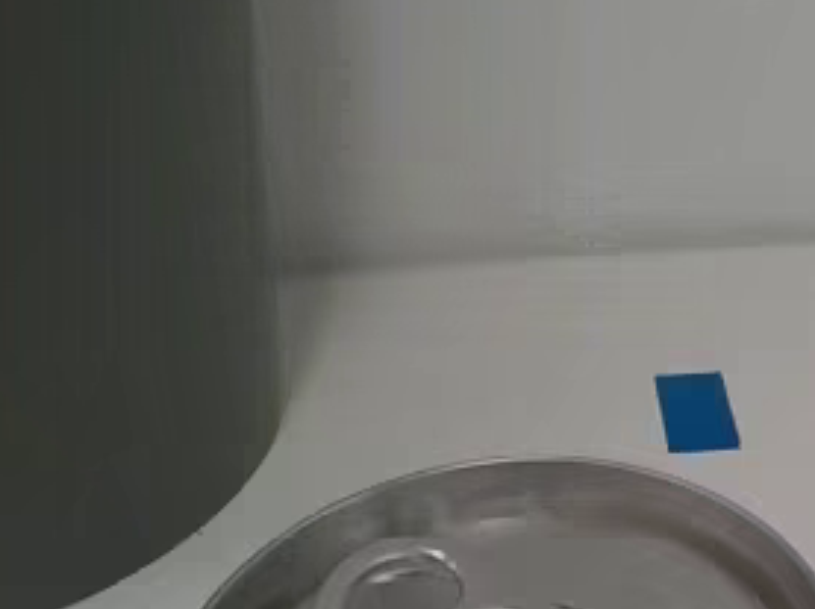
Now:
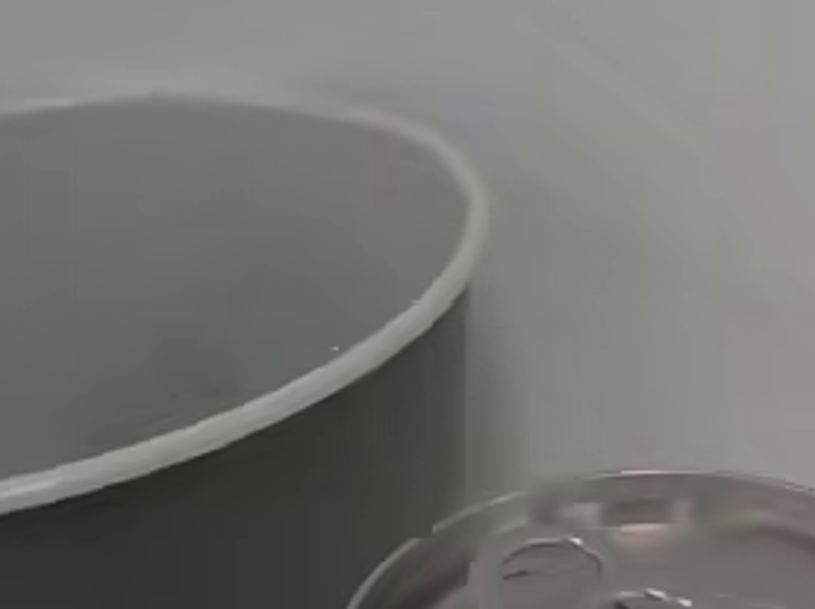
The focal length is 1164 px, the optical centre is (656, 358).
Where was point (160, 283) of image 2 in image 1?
out of view
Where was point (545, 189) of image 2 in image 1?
out of view
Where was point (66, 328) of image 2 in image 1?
out of view
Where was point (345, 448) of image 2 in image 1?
out of view
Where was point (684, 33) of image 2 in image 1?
out of view
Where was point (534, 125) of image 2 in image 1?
out of view
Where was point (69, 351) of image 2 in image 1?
out of view
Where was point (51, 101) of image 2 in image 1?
out of view
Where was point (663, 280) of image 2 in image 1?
out of view
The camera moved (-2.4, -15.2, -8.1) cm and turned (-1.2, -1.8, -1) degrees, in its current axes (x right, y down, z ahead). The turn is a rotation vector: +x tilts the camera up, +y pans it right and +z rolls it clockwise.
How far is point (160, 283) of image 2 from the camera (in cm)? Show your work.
Same point in image 1: out of view, so can't triangulate
Depth ≈ 36.8 cm
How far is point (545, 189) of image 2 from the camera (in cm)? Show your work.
Same point in image 1: out of view, so can't triangulate
Depth ≈ 38.1 cm
